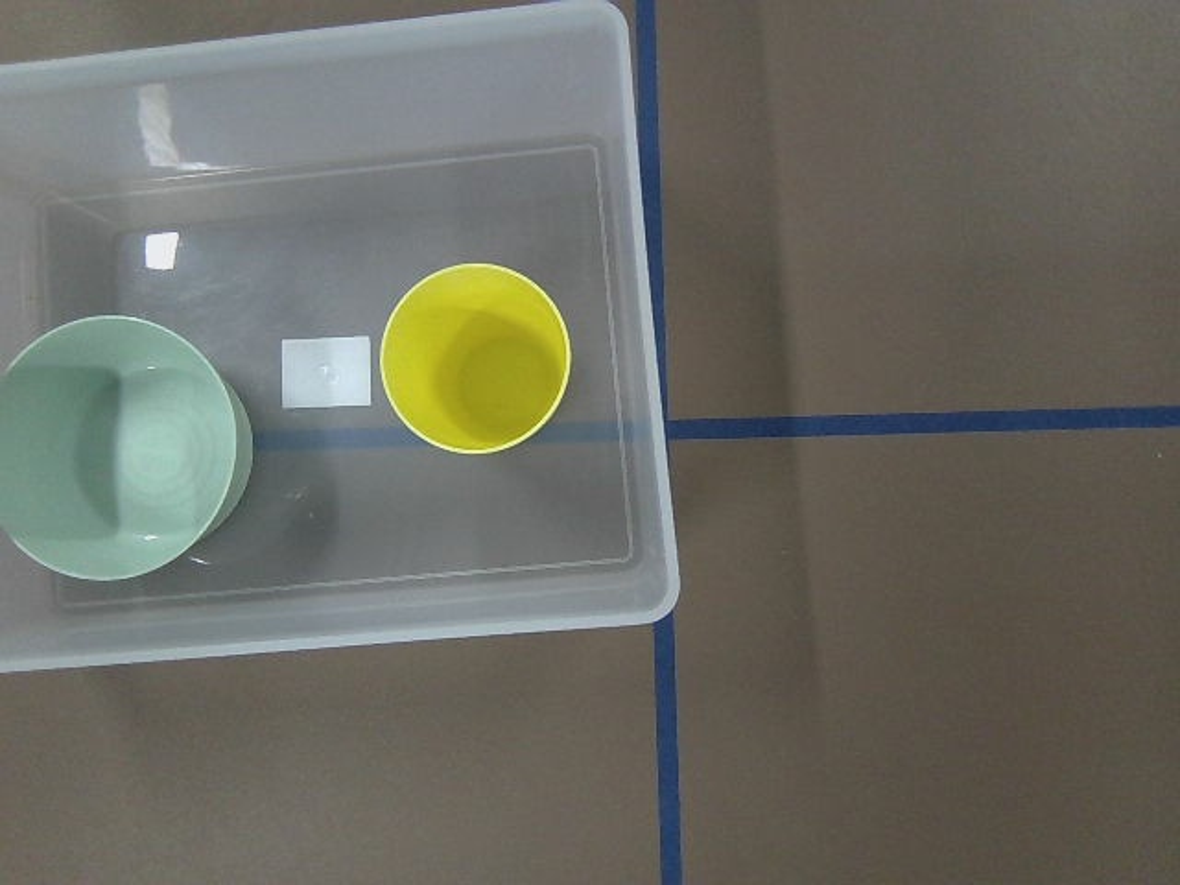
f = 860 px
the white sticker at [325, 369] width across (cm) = 4
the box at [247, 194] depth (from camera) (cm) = 44
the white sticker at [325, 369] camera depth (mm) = 429
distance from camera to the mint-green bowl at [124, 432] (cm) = 43
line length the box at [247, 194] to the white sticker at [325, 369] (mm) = 99
